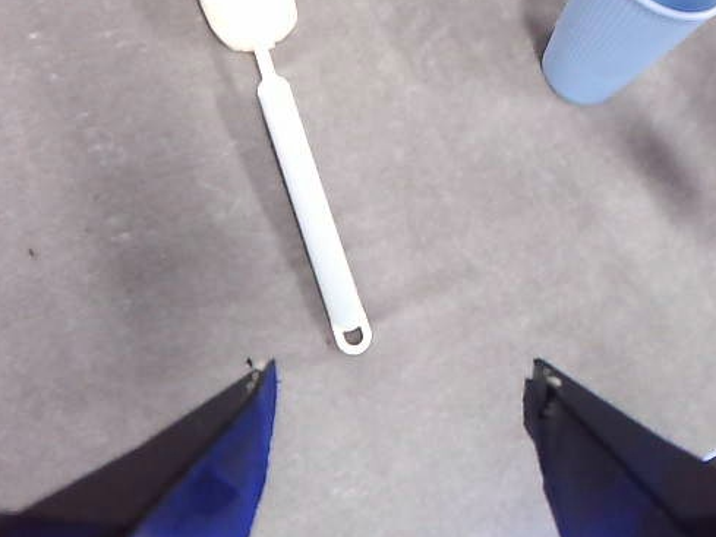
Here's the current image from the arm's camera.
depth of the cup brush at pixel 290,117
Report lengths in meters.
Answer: The distance from the camera to the cup brush at pixel 290,117 is 0.388 m.
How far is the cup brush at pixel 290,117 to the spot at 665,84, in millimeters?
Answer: In the real scene, the cup brush at pixel 290,117 and the spot at 665,84 are separated by 281 mm, point to point.
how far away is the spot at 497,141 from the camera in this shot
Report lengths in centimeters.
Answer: The estimated depth of the spot at 497,141 from the camera is 42.7 cm.
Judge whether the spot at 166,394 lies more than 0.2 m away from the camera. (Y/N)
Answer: Y
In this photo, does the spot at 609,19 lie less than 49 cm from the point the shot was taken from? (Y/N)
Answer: Y
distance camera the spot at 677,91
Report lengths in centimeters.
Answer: Seen from the camera, the spot at 677,91 lies at a depth of 47.2 cm.
